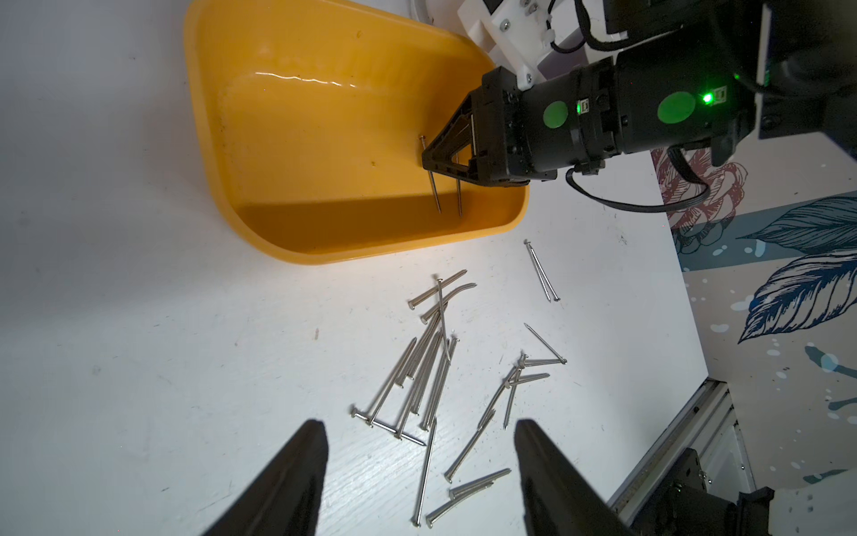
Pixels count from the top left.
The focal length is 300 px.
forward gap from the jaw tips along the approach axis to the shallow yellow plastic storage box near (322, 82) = 225 millimeters
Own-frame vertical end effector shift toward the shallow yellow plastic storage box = up
